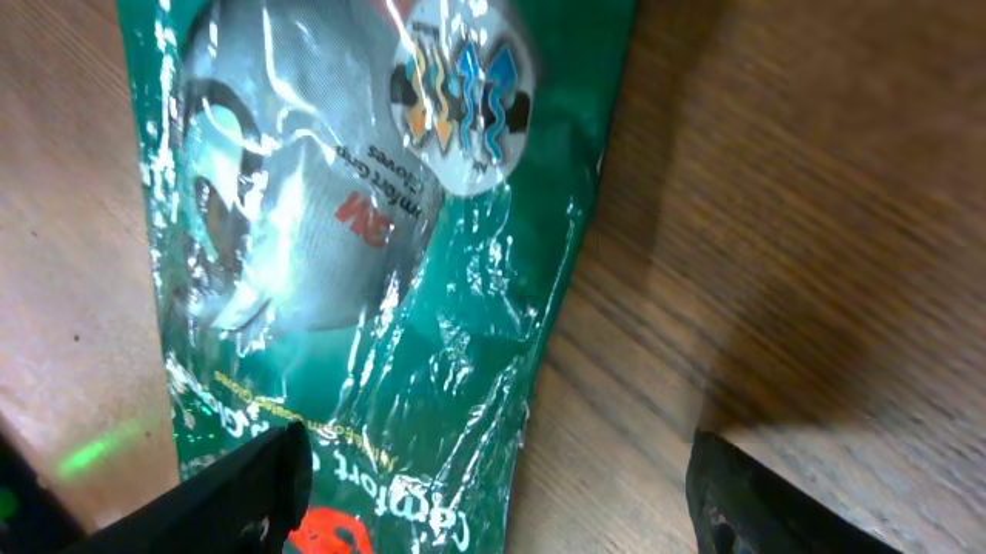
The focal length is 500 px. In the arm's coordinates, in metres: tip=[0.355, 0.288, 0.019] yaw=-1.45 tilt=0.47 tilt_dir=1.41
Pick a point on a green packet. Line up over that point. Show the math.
Green packet: pixel (372, 131)
Going straight down, the gripper lands at: (527, 408)
Offset right in the picture ~ -0.030 m
Offset up in the picture ~ 0.059 m
Picture right, in the arm's axes = (cos(yaw), sin(yaw)) = (cos(-1.45), sin(-1.45)) = (0.121, -0.993)
Picture up, in the arm's axes = (-sin(yaw), cos(yaw)) = (0.993, 0.121)
Move = offset right * picture right + offset up * picture up = -0.030 * (0.121, -0.993) + 0.059 * (0.993, 0.121) = (0.055, 0.037) m
Goal = tip + move = (0.355, 0.288) + (0.055, 0.037) = (0.410, 0.325) m
Length of the move = sqrt(0.055**2 + 0.037**2) = 0.066 m
Lined up already (within 0.02 m)? 0.066 >= 0.02, so no
